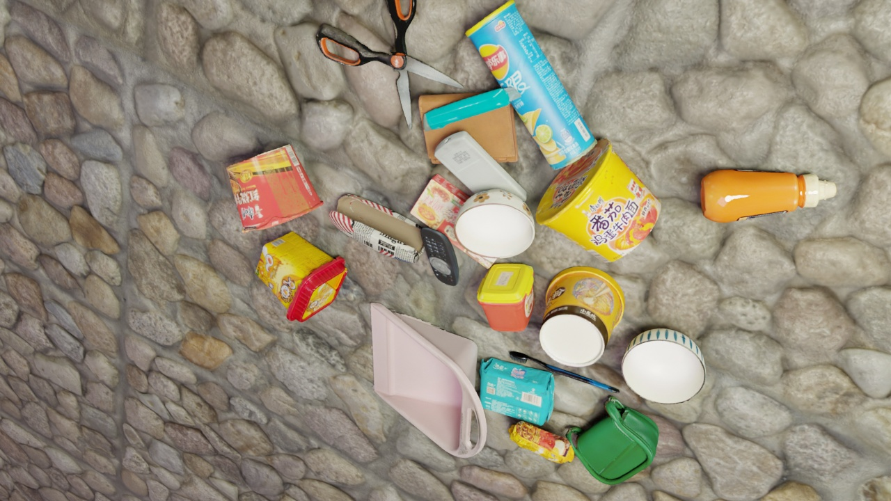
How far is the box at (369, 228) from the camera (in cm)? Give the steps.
Endpoints: (331, 211), (420, 255)
Real size: about 15.9 cm
Apparent size = sqrt((420 - 331)^2 + (255 - 211)^2) = 99 px
Focal length: about 640 px
Distance from the camera = focal length * real size / apparent size = 640 * 15.9 / 99 = 102.8 cm
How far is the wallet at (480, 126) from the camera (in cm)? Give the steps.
Endpoints: (422, 126), (515, 126)
Real size: about 13.0 cm
Apparent size = 515 - 422 = 93 px
Distance from the camera = focal length * real size / apparent size = 640 * 13.0 / 93 = 89.5 cm
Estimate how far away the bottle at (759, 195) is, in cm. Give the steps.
Endpoints: (700, 194), (835, 194)
Real size: about 16.7 cm
Apparent size = 835 - 700 = 135 px
Distance from the camera = focal length * real size / apparent size = 640 * 16.7 / 135 = 79.2 cm
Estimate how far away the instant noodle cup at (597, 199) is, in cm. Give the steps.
Endpoints: (563, 168), (632, 250)
Real size: about 14.1 cm
Apparent size = sqrt((632 - 563)^2 + (250 - 168)^2) = 107 px
Distance from the camera = focal length * real size / apparent size = 640 * 14.1 / 107 = 84.3 cm
